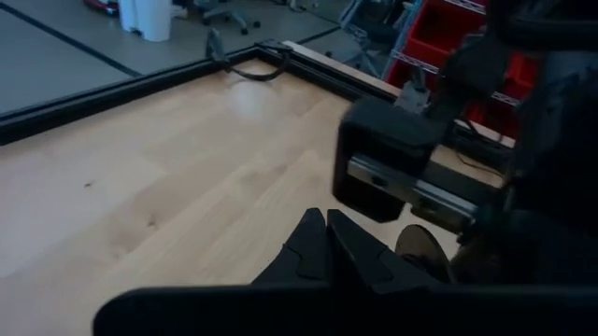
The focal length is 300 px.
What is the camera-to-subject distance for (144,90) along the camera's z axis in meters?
0.39

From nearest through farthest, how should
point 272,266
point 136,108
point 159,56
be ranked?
point 272,266
point 136,108
point 159,56

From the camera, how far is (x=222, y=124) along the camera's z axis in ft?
1.29

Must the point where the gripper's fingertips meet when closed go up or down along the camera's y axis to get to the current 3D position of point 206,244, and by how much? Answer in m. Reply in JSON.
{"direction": "down", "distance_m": 0.043}

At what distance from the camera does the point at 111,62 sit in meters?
2.05

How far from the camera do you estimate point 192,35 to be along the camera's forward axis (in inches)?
110.72

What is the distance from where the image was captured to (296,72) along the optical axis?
57.8 centimetres

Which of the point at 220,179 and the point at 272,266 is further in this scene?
the point at 220,179

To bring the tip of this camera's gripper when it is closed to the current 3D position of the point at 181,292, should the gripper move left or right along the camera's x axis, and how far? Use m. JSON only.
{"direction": "left", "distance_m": 0.024}

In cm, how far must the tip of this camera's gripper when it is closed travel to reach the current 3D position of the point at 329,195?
23.4

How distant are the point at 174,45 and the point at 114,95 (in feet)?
8.33

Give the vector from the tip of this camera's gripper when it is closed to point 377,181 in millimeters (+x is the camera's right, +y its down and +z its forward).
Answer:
(21, -15, 13)

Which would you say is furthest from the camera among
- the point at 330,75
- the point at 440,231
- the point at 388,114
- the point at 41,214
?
the point at 330,75

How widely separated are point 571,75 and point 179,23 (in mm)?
3423

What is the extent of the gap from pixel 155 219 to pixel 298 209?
13.4cm

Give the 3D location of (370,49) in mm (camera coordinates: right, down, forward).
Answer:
(687, -1203, 2981)

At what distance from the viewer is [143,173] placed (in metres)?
0.29

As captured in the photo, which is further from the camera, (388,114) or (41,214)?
(41,214)

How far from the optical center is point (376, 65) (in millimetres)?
3005

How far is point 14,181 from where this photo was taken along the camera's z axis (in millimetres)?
250

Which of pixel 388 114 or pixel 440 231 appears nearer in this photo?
pixel 388 114

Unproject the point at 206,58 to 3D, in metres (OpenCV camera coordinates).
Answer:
(-0.156, -0.184, 0.494)

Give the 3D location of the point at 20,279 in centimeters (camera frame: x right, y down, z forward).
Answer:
(-18.4, 7.1, 19.6)

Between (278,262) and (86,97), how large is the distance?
370 mm

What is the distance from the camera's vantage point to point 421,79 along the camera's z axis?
2.115 ft

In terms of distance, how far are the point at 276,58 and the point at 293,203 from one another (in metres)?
0.37
